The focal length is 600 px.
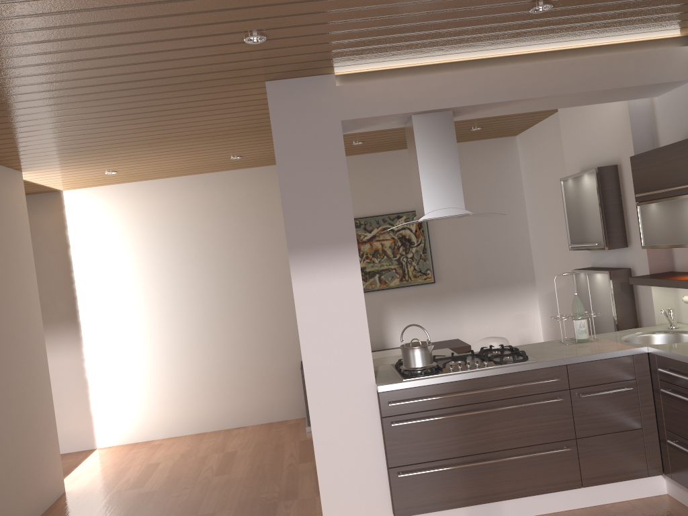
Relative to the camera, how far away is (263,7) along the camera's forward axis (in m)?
2.41

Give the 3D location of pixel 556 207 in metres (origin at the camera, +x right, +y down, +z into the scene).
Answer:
(2.04, -0.49, 5.73)

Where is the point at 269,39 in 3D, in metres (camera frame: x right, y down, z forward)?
(-0.35, -1.01, 2.76)

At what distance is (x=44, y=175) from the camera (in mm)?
5230

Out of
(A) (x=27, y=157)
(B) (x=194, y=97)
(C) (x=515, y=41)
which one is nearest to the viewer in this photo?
(C) (x=515, y=41)

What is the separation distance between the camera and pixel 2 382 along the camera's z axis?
4231 millimetres

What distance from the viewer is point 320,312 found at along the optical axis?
3411mm

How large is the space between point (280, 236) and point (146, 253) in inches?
55.3

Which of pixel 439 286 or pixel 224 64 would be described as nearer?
pixel 224 64

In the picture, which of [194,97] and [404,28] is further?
[194,97]

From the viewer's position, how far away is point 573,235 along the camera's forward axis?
4765 mm

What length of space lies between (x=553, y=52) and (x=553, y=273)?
295 centimetres

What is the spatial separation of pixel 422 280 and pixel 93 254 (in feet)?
11.4

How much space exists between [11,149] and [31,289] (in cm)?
124

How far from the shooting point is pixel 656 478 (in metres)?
3.54

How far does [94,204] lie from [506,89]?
4.49m

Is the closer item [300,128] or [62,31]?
[62,31]

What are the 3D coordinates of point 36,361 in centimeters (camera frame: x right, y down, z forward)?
(-247, 83, 479)

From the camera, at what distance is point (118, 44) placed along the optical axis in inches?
102

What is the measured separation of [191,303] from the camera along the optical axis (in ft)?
20.5

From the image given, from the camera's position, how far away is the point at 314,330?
11.2 ft

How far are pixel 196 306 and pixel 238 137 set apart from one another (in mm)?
2224

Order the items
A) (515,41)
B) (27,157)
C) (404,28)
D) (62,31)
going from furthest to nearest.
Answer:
(27,157) > (515,41) > (404,28) > (62,31)
